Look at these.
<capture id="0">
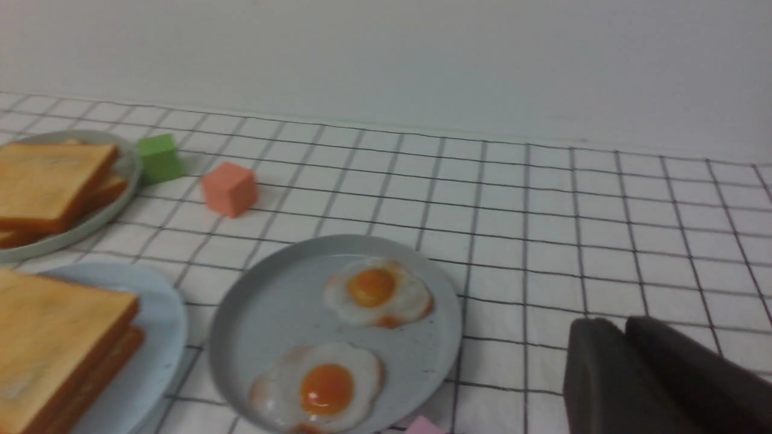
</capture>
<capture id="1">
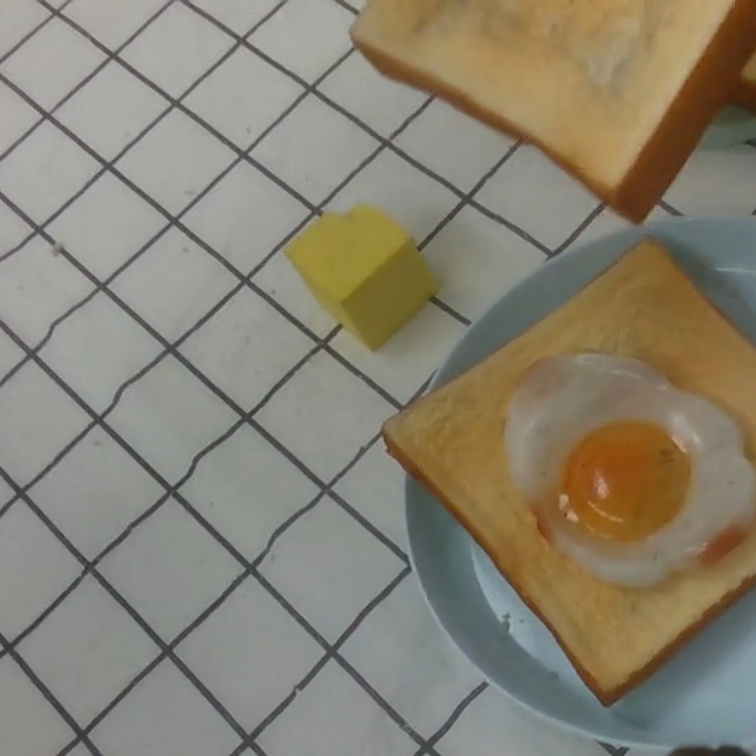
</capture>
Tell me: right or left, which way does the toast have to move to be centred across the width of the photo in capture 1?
left
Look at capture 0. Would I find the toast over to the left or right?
left
